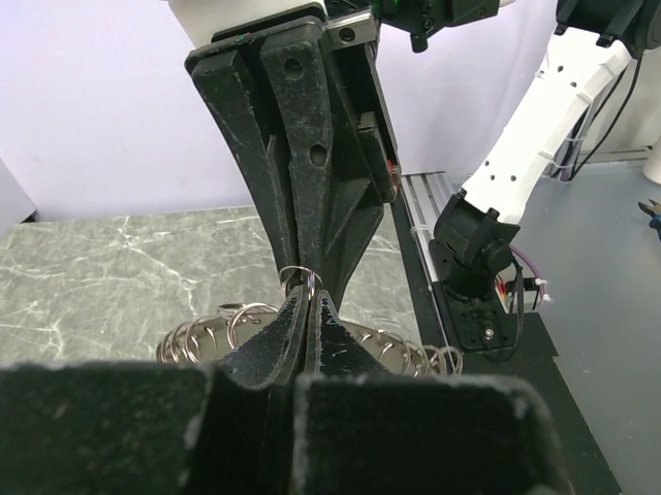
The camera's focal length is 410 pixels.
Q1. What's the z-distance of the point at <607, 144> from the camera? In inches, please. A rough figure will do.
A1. 31

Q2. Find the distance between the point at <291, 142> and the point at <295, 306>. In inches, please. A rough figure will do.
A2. 3

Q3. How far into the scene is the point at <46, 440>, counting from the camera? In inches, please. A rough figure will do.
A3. 1

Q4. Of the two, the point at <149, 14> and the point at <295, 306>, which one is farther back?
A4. point at <149, 14>

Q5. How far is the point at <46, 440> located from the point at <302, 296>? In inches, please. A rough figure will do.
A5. 4

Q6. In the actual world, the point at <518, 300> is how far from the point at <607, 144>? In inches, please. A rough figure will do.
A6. 19

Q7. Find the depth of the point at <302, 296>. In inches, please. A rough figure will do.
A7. 5

